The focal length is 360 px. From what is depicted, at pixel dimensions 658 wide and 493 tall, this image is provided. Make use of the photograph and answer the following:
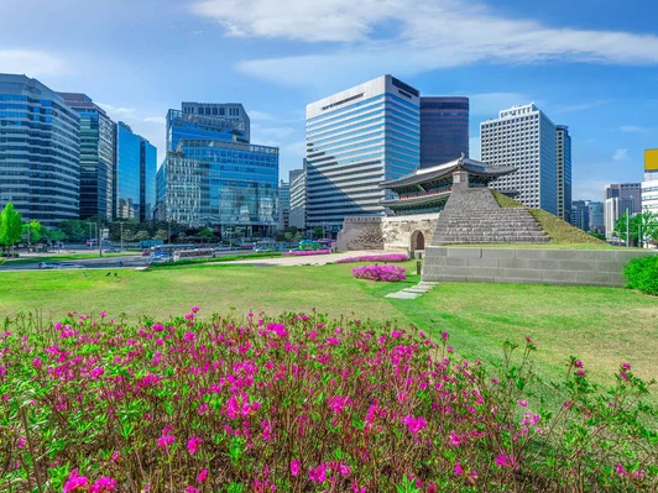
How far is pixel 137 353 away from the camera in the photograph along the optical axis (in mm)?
3350

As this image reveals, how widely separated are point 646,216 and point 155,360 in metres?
80.3

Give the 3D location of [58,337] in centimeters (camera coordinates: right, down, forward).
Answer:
(-346, 118, 466)

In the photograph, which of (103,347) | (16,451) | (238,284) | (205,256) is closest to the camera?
(16,451)

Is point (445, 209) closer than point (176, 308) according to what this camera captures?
No

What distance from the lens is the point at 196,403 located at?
2.60m

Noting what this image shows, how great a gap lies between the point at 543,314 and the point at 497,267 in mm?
5699

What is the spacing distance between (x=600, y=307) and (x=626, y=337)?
3.04 m

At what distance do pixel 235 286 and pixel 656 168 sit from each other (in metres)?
101

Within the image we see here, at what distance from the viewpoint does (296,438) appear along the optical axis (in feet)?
7.67

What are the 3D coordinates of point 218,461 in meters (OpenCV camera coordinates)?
(-0.74, 1.45, 2.43)

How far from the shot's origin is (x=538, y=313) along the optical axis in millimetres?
8044

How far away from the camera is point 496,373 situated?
4258 millimetres

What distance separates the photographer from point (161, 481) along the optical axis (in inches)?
76.7

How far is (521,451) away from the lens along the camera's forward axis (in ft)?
7.66

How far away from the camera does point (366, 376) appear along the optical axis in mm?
3123

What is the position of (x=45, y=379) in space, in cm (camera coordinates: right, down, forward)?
(-220, 104, 283)

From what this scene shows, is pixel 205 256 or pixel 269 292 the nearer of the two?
pixel 269 292

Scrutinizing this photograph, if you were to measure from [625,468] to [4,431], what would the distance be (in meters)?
3.81

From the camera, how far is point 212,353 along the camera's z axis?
12.0 feet

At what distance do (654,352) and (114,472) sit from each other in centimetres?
686

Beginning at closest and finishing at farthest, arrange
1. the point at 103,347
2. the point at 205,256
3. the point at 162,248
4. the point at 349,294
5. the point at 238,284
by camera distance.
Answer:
the point at 103,347 < the point at 349,294 < the point at 238,284 < the point at 205,256 < the point at 162,248

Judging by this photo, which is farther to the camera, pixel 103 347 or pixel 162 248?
pixel 162 248
